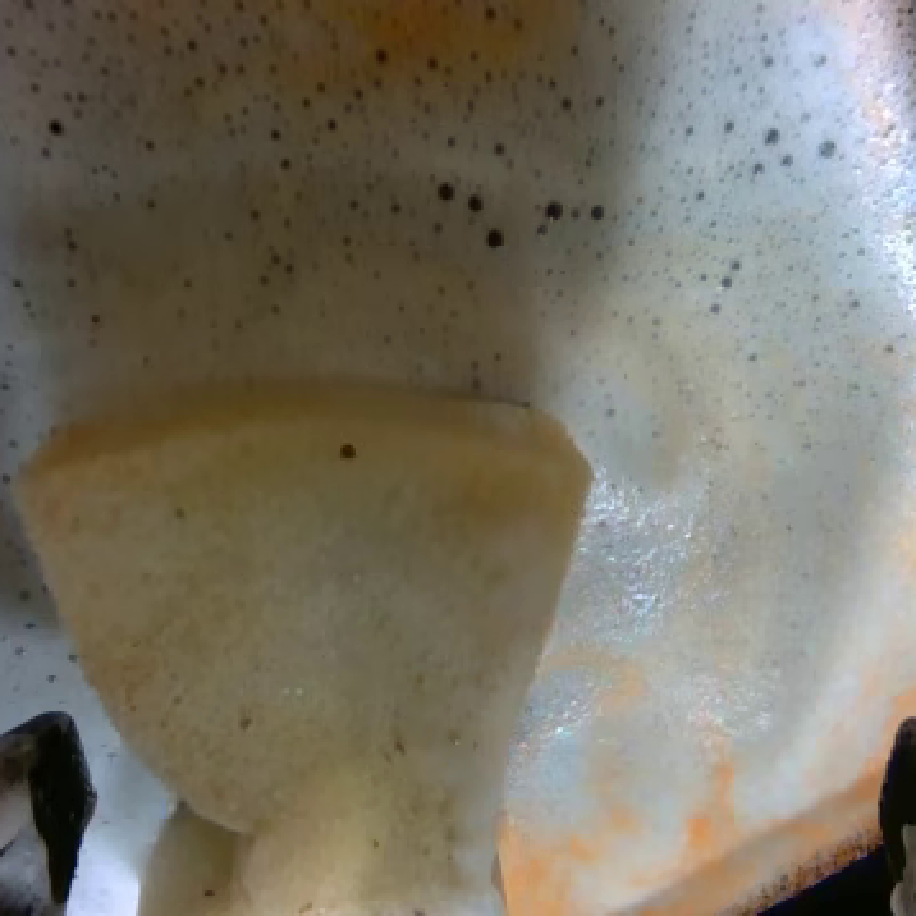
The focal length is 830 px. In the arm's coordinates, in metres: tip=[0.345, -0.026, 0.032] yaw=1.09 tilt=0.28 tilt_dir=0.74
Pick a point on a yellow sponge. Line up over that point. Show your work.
Yellow sponge: at (310, 615)
Going straight down, the gripper lands at: (477, 754)
Gap right in the image ≈ -0.016 m
Gap up in the image ≈ 0.022 m
Image right, in the arm's axes = (cos(yaw), sin(yaw)) = (cos(1.09), sin(1.09)) = (0.462, 0.887)
Image up, in the arm's axes = (-sin(yaw), cos(yaw)) = (-0.887, 0.462)
Move = gap right × image right + gap up × image up = -0.016 × (0.462, 0.887) + 0.022 × (-0.887, 0.462) = (-0.027, -0.004) m
Target = tip + move = (0.345, -0.026) + (-0.027, -0.004) = (0.318, -0.030) m
Distance to move = √((-0.027)² + (-0.004)²) = 0.027 m
Lined up already (within 0.02 m)? 0.027 ≥ 0.02, so no
